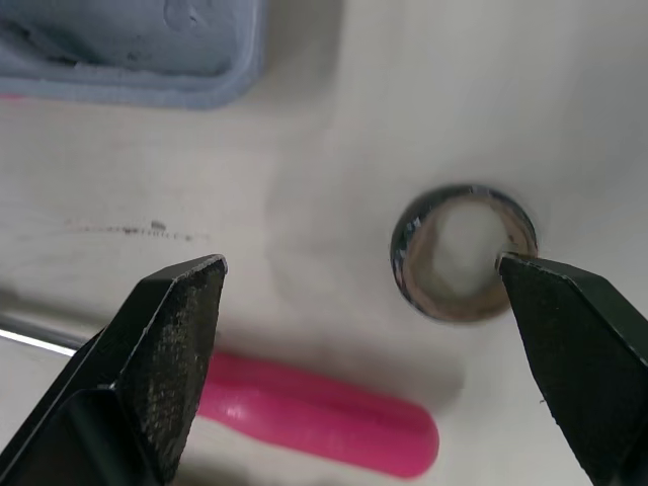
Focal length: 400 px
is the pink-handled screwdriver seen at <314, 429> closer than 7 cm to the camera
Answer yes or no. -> No
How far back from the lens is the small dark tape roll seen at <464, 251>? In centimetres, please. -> Roughly 11.4 cm
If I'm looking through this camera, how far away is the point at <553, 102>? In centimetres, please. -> Roughly 10.4 cm
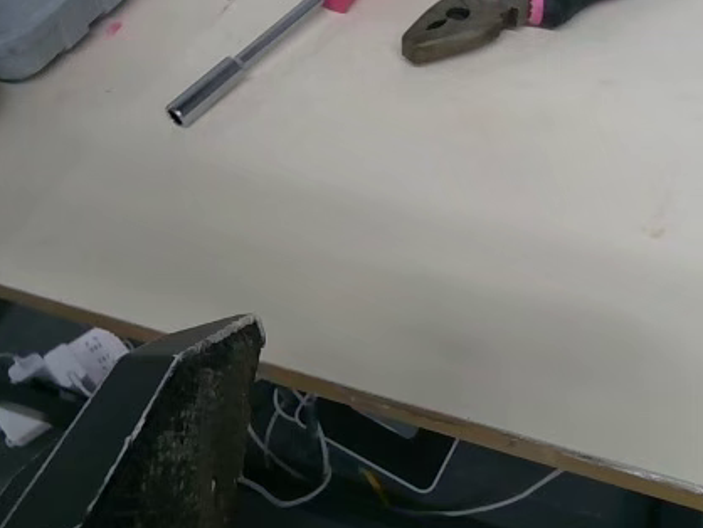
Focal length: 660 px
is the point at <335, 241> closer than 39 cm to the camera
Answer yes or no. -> Yes
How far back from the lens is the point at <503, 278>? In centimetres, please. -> Roughly 20.0 cm
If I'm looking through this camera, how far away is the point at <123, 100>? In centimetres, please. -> Roughly 26.1 cm
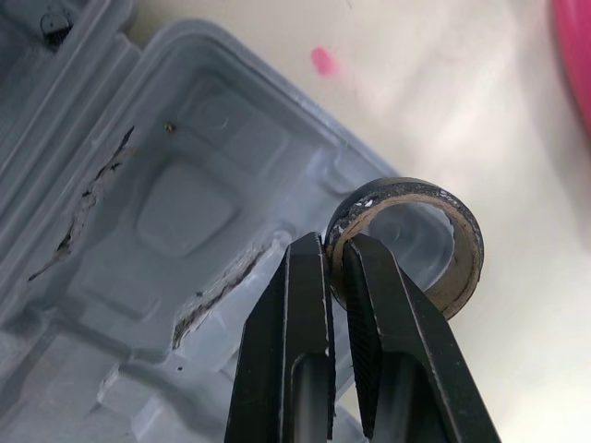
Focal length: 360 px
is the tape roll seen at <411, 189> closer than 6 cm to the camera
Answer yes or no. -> No
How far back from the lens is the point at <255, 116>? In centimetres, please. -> Roughly 11.3 cm
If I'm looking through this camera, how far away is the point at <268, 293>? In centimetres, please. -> Roughly 7.2 cm
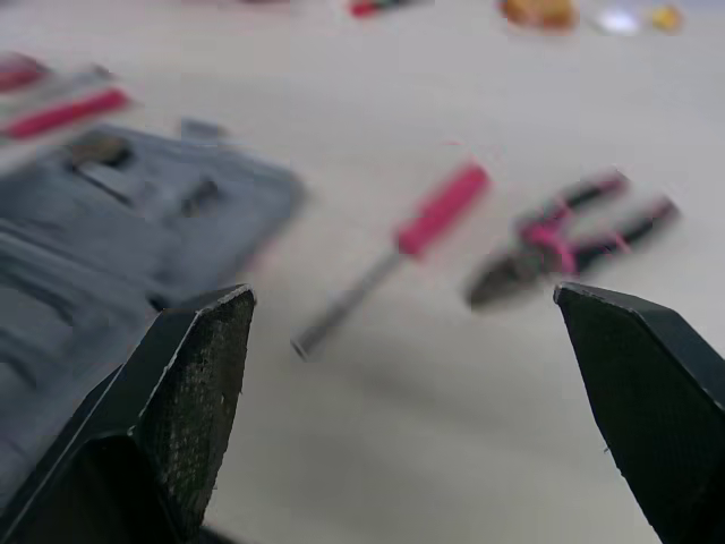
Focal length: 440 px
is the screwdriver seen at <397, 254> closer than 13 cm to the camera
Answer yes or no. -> No
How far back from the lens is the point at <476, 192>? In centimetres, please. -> Roughly 28.9 cm
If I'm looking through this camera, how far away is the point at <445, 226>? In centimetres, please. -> Roughly 27.3 cm
